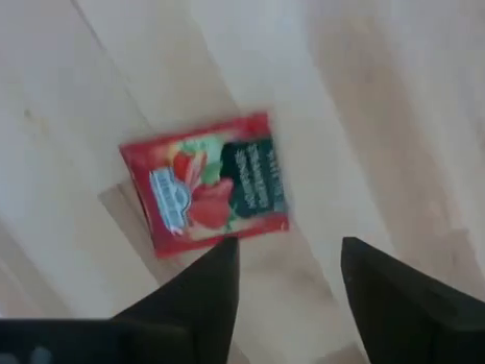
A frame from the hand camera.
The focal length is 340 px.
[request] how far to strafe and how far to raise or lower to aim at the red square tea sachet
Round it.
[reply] Left 4 centimeters and up 0 centimeters
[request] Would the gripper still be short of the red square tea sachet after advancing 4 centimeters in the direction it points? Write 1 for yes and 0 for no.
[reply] 1
